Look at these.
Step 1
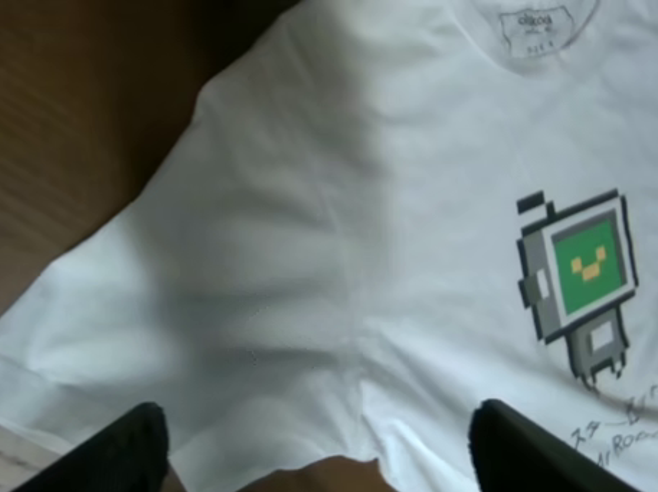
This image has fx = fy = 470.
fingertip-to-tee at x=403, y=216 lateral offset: Right by 1.9 inches.
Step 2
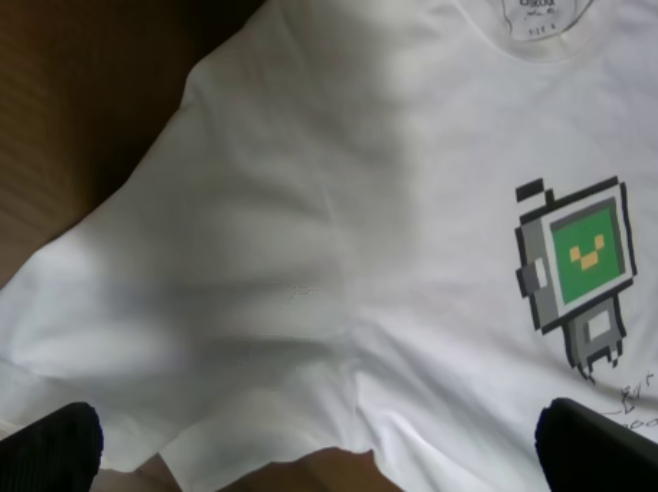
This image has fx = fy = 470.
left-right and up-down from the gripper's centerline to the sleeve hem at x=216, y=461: Left by 2.0 inches and down by 4.7 inches.
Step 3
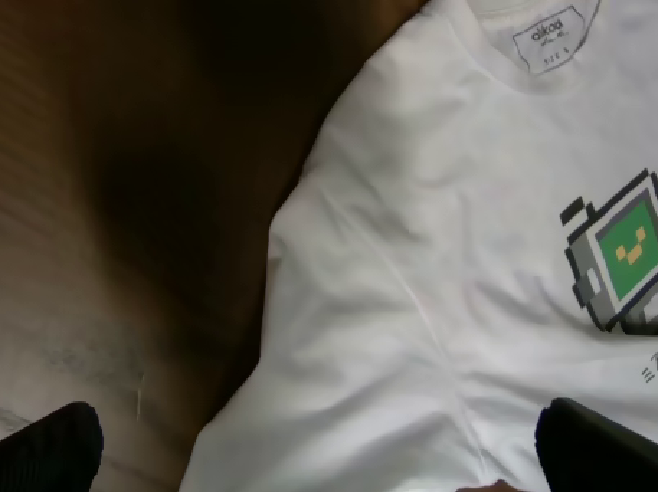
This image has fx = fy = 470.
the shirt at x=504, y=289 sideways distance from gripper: Right by 4.6 inches.
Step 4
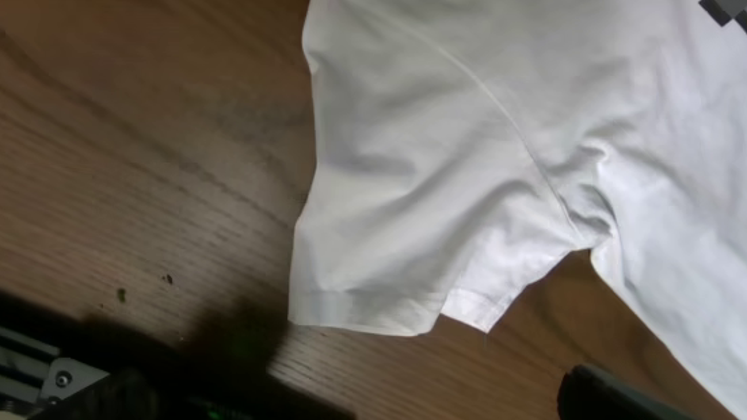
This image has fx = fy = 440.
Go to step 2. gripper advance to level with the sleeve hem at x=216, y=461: 3.6 inches.
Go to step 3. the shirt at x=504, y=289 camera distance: 11.7 inches.
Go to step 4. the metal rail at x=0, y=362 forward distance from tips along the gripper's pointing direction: 5.5 inches.
